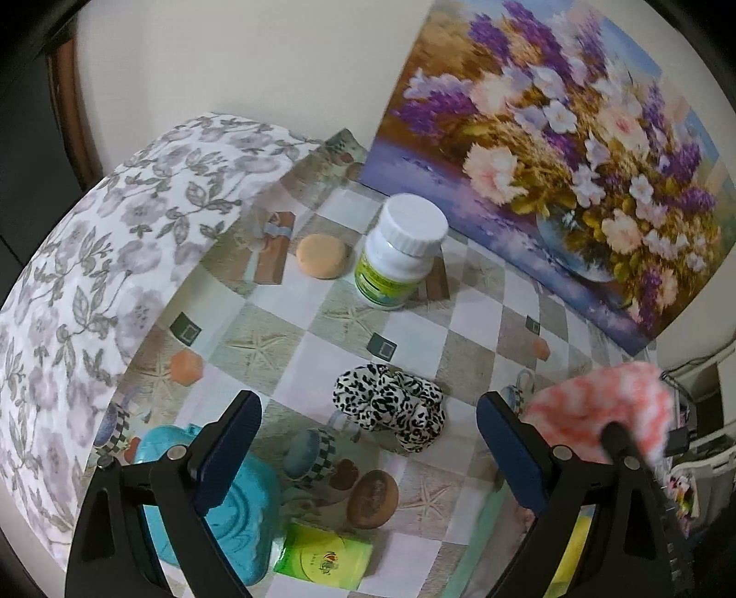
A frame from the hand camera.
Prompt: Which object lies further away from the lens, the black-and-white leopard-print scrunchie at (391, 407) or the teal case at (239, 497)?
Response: The black-and-white leopard-print scrunchie

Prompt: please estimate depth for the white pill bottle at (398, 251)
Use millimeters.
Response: Around 200 mm

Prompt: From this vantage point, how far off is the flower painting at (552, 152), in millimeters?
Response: Around 236 mm

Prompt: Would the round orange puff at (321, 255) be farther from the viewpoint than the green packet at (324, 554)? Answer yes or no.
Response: Yes

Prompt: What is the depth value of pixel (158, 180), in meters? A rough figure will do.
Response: Around 0.28 m

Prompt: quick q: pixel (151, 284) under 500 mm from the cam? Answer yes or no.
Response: Yes

